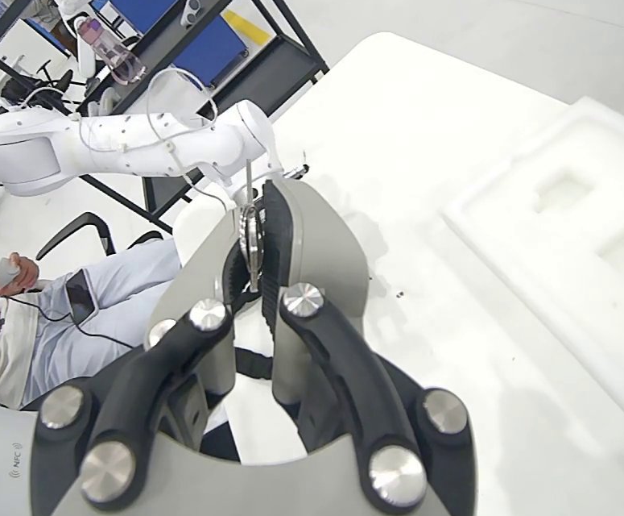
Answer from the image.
depth reading for the spot at (612, 94)	1104 millimeters
depth reading for the spot at (434, 17)	1630 millimeters
depth reading for the spot at (119, 150)	444 millimeters
depth reading for the spot at (440, 430)	74 millimeters
depth reading for the spot at (454, 455)	71 millimeters
depth reading for the spot at (8, 326)	842 millimeters
